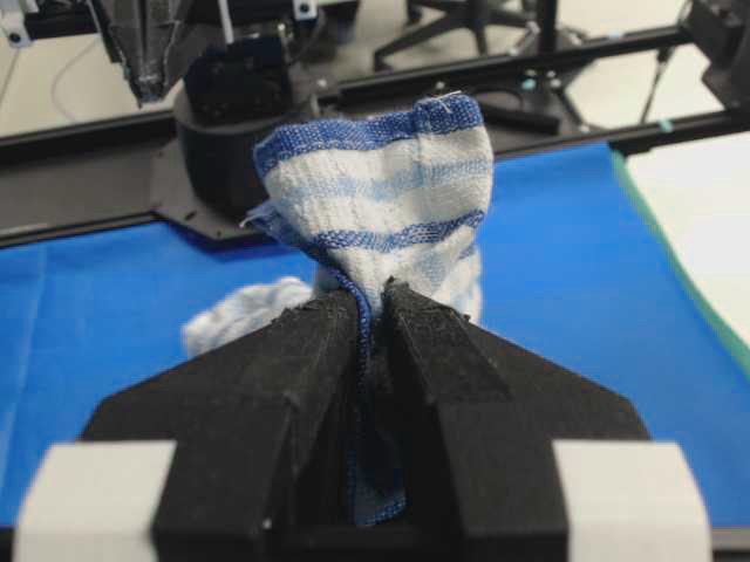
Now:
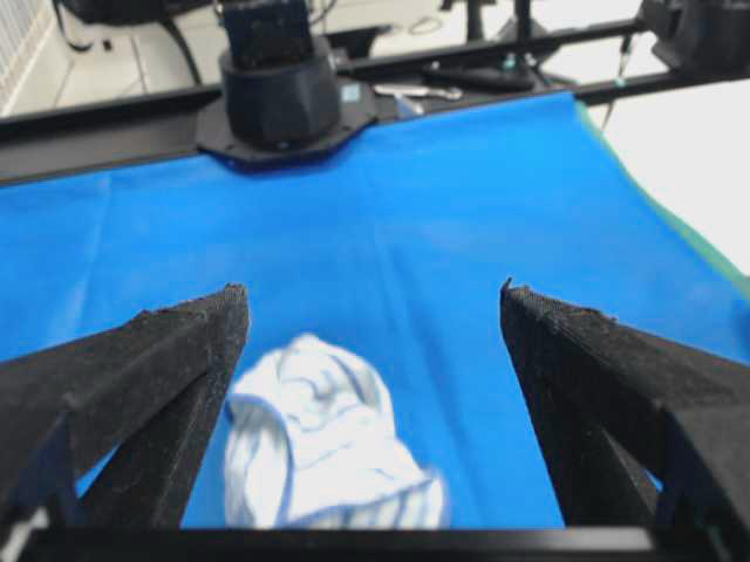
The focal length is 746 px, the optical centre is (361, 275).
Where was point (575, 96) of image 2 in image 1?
[611, 145]
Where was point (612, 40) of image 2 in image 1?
[649, 52]
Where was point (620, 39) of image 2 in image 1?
[658, 49]
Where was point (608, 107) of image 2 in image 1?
[646, 154]
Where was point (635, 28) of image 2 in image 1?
[678, 39]
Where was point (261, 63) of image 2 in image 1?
[227, 115]
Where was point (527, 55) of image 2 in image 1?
[550, 73]
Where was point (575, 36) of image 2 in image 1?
[608, 48]
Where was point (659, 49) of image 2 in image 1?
[711, 79]
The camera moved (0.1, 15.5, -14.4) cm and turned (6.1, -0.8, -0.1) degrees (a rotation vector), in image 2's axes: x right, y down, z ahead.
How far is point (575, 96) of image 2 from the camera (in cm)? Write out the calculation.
Same point in image 1: (611, 145)
Lens distortion: small
With the camera's turn undone = (611, 145) rotated by (-6.1, 0.8, 0.1) degrees = (620, 226)
Shift in y = 226 − 96 = 130 px
Pixels from centre = 226 − 275 = -49 px
Depth = (focal length × move down − pixels from centre × move ahead) / shift = (746 × 15.5 − (-49) × (-14.4)) / 130 = (11563 − 705.6) / 130 = 10857.4 / 130 = 83.5 cm
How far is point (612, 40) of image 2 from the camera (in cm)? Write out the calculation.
Same point in image 1: (649, 52)
Lens distortion: small
With the camera's turn undone = (649, 52) rotated by (-6.1, 0.8, 0.1) degrees = (654, 136)
Shift in y = 136 − 40 = 96 px
Pixels from centre = 136 − 275 = -139 px
Depth = (focal length × move down − pixels from centre × move ahead) / shift = (746 × 15.5 − (-139) × (-14.4)) / 96 = (11563 − 2001.6) / 96 = 9561.4 / 96 = 99.6 cm
